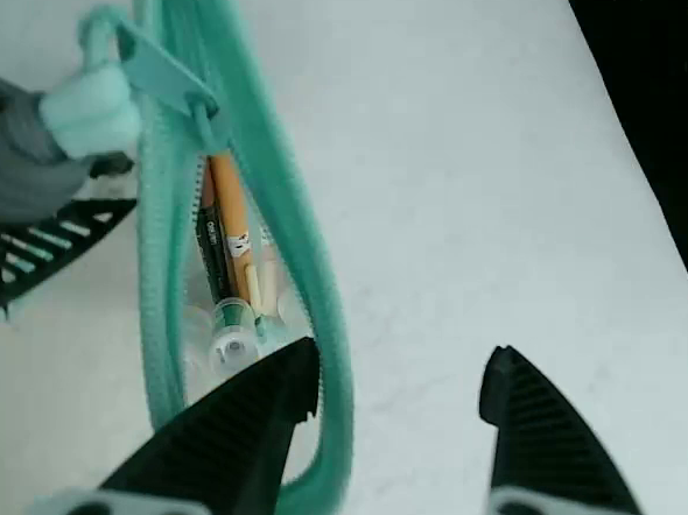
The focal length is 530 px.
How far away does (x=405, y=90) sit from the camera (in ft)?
1.137

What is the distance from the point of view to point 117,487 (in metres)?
0.078

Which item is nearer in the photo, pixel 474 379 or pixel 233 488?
pixel 233 488

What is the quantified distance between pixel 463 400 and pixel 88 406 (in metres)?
0.226

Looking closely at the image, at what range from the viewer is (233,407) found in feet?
0.332

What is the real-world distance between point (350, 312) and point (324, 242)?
1.82 inches

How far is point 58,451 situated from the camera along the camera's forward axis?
0.888 feet

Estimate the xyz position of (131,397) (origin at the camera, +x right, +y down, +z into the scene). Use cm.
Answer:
(-11.5, 7.6, 28.4)

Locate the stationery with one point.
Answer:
[230, 227]

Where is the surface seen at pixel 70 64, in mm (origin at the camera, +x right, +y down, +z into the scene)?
(-148, -104, 282)

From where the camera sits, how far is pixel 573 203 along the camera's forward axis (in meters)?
0.383

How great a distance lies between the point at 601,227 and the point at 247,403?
355mm

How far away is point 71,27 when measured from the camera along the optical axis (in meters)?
0.283

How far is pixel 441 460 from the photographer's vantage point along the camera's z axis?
1.125 feet

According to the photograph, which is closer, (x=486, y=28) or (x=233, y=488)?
(x=233, y=488)

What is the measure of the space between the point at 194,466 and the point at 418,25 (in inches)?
13.16

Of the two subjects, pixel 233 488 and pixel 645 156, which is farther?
pixel 645 156

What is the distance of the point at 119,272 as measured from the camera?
28.3 centimetres
